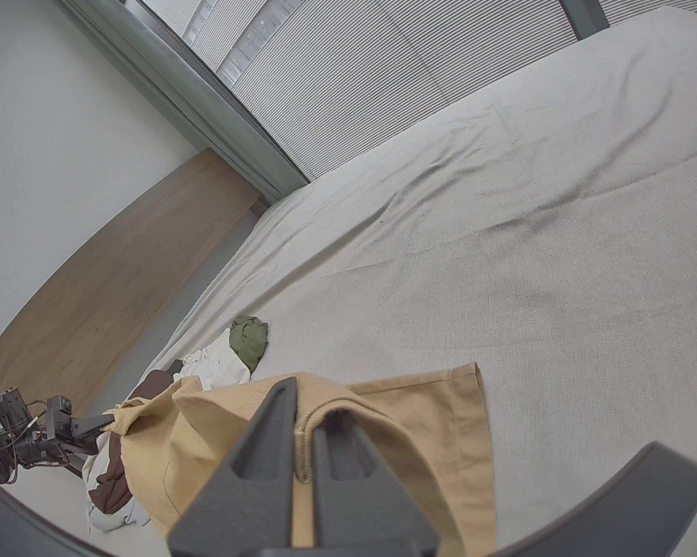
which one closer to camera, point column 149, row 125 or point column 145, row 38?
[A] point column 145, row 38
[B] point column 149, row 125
A
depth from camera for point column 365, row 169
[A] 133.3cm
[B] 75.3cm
B
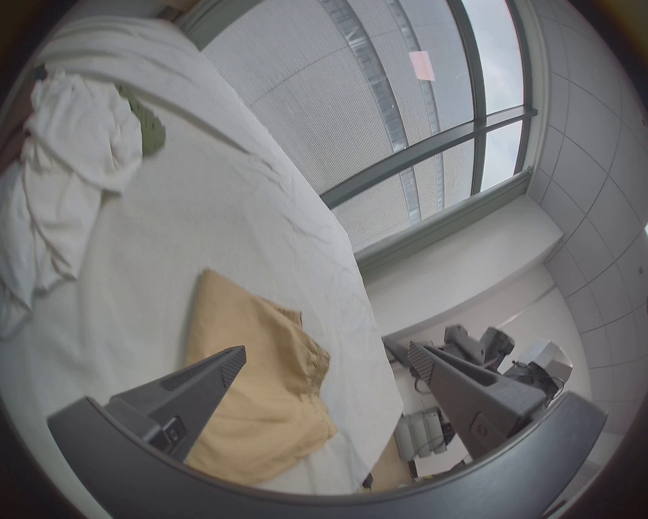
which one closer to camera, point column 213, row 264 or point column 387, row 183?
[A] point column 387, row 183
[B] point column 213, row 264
B
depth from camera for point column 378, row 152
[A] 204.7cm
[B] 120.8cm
B
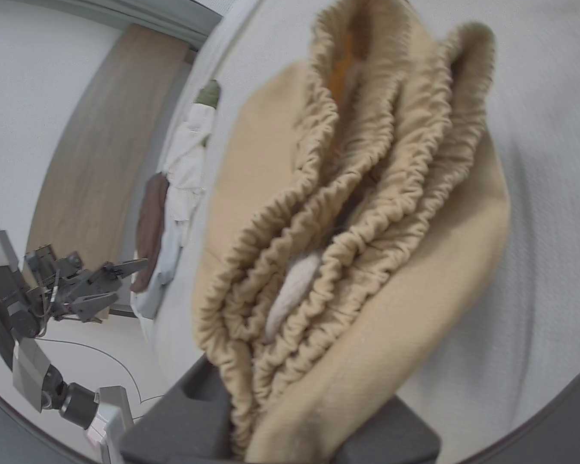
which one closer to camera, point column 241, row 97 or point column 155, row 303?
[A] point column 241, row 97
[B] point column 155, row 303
A
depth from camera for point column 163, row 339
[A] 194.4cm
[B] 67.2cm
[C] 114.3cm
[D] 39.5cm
D
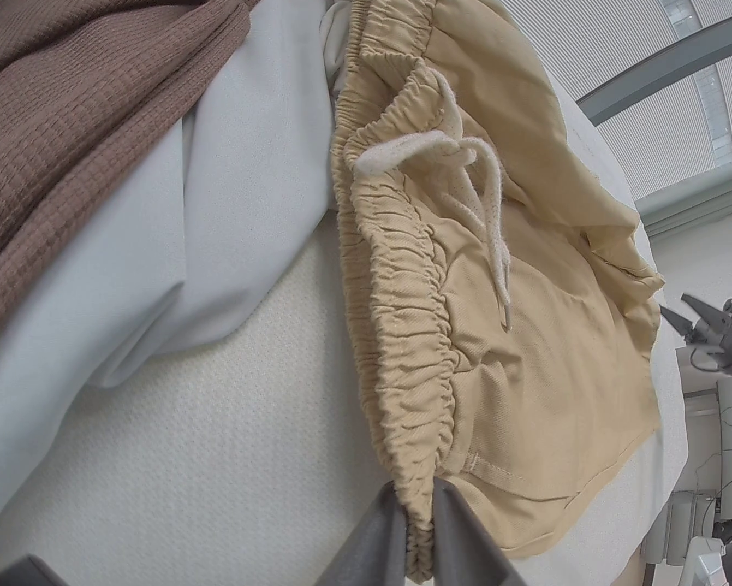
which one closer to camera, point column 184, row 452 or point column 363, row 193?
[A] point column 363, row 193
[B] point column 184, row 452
B
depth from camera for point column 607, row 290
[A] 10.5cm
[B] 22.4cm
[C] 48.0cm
B
